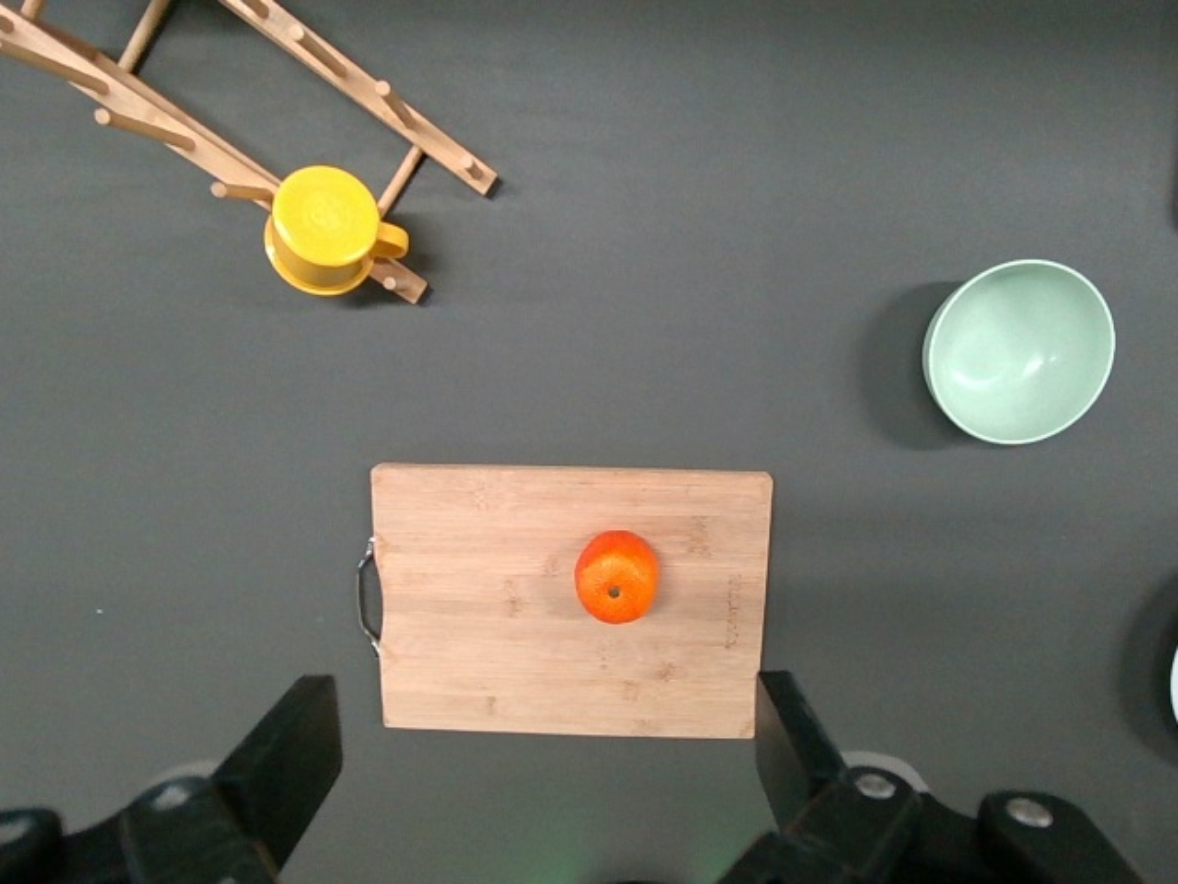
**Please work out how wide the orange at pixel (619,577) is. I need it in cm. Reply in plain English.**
The breadth of the orange at pixel (619,577) is about 7 cm.

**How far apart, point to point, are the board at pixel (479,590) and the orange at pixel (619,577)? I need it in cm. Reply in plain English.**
The real-world distance between the board at pixel (479,590) and the orange at pixel (619,577) is approximately 14 cm.

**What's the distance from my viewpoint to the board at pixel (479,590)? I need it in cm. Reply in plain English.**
Judging by eye, the board at pixel (479,590) is 61 cm from the camera.

